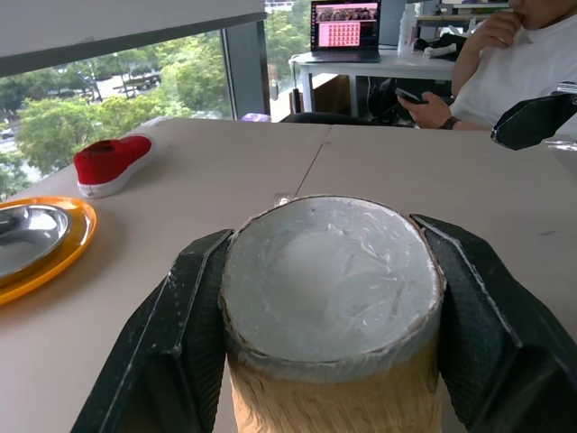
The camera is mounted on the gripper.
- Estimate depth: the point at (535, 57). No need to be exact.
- 32 inches
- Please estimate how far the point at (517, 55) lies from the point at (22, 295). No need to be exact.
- 41 inches
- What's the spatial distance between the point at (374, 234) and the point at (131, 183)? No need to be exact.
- 19 inches
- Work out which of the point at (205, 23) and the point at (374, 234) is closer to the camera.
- The point at (374, 234)
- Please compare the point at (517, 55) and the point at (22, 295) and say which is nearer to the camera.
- The point at (22, 295)
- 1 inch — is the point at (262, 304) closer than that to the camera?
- No
